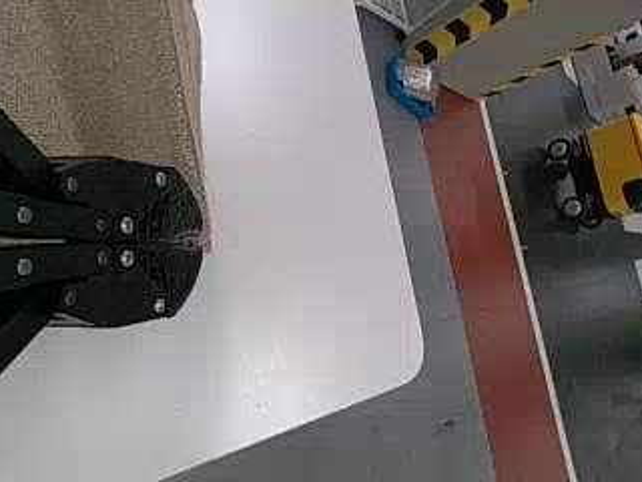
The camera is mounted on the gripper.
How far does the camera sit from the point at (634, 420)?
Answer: 371.5 centimeters, roughly.
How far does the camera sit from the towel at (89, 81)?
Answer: 25.7 centimeters, roughly.
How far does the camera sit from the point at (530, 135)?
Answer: 360.3 centimeters, roughly.
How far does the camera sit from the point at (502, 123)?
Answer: 318.0 centimeters, roughly.
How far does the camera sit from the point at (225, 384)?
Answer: 28.1 centimeters, roughly.
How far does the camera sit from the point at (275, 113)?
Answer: 37.6 centimeters, roughly.
